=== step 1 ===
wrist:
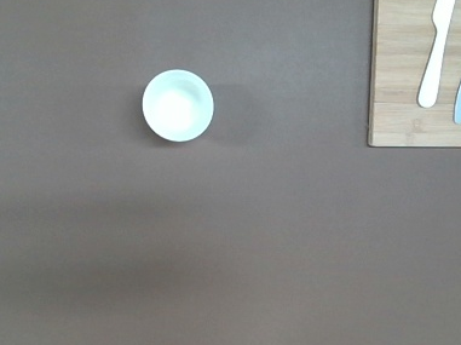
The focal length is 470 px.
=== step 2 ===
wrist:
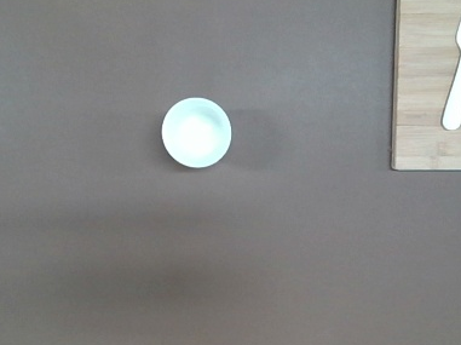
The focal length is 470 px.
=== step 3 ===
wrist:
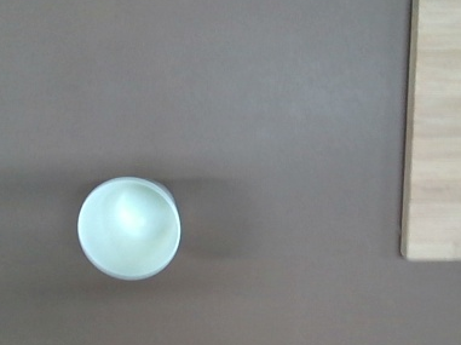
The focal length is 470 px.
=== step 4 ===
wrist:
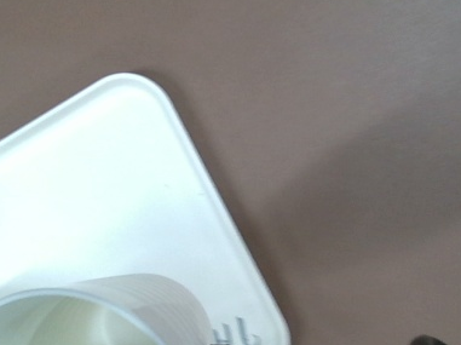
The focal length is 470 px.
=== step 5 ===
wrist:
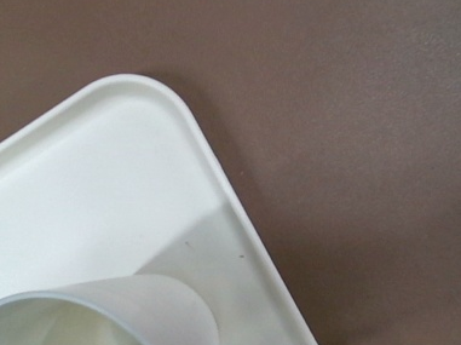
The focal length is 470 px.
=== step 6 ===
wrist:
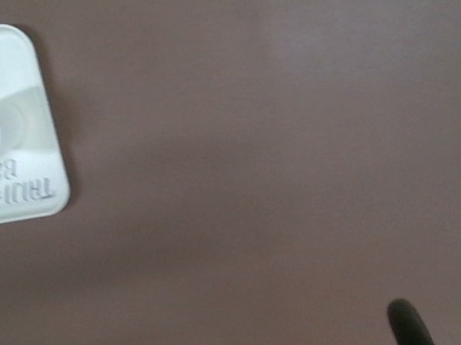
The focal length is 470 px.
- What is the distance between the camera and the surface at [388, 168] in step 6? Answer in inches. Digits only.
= 21
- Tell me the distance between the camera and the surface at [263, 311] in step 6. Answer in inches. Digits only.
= 23
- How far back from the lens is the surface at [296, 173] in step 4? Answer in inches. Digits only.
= 12
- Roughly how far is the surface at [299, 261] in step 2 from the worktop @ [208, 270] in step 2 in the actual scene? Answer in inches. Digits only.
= 5
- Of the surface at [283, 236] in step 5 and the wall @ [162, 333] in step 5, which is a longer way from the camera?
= surface at [283, 236] in step 5
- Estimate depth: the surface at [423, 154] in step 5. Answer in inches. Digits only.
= 7
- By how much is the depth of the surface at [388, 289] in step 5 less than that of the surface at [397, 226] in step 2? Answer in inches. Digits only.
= 16
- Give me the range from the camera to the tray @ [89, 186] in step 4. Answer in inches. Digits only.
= 12
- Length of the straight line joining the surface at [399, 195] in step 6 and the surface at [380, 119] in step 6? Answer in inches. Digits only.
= 4
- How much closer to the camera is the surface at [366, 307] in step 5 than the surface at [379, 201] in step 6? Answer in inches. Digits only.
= 14
